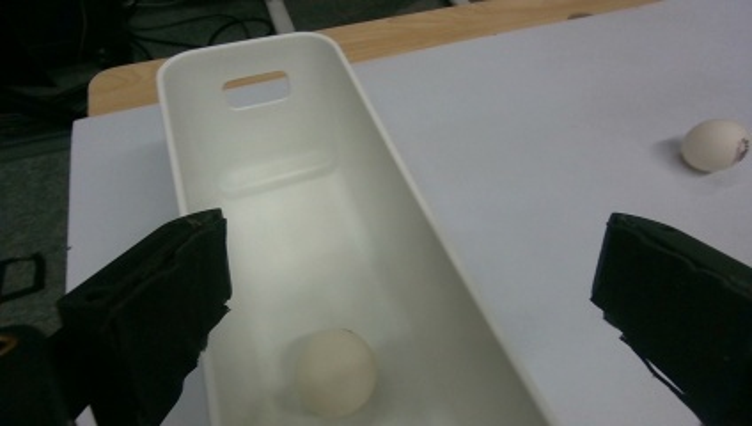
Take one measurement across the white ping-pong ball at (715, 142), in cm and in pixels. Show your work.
True span ≈ 3.9 cm
Edges: (715, 119), (715, 171)
Span in the image = 171 − 119 = 52 px
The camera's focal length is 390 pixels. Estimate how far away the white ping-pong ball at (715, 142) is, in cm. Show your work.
Distance from the camera = focal length × true span / span in the image = 390 × 3.9 / 52 = 29.2 cm
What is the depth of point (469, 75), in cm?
36.5
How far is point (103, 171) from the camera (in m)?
0.284
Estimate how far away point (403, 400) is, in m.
0.203
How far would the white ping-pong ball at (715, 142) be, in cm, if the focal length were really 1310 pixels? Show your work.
Distance from the camera = focal length × true span / span in the image = 1310 × 3.9 / 52 = 98.2 cm
